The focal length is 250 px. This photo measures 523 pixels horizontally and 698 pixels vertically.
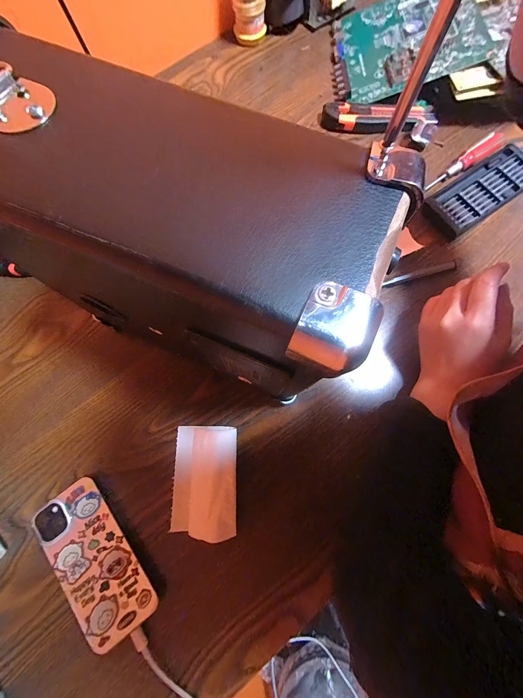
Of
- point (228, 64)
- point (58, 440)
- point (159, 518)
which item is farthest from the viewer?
point (228, 64)

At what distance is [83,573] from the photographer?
23.2cm

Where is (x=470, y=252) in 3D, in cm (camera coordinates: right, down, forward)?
(27.1, -12.5, 32.9)

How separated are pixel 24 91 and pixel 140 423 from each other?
261 millimetres

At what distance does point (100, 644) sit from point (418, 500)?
0.983 feet

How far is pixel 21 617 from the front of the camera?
22.9 cm

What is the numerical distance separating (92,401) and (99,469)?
0.242ft

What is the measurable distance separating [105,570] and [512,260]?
572 millimetres

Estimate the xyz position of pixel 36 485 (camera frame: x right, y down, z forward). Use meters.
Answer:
(-0.233, 0.141, 0.263)

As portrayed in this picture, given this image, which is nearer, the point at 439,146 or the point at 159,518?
the point at 159,518

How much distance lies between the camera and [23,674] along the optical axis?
0.215 m

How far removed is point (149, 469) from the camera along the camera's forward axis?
26.7cm

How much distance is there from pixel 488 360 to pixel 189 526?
0.316m

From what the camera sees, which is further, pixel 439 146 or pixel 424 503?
pixel 439 146

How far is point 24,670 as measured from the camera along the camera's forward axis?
8.47 inches

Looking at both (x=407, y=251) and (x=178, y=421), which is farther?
(x=407, y=251)

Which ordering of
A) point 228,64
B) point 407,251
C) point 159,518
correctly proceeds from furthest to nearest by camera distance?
point 228,64 > point 407,251 > point 159,518

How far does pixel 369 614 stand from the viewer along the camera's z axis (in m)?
0.187

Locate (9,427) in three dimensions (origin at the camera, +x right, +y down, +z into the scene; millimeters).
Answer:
(-281, 88, 282)

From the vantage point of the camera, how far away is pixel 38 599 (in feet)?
0.769

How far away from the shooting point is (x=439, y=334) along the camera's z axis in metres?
0.241

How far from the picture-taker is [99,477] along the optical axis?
264 mm

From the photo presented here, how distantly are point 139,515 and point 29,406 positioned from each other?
0.176 metres
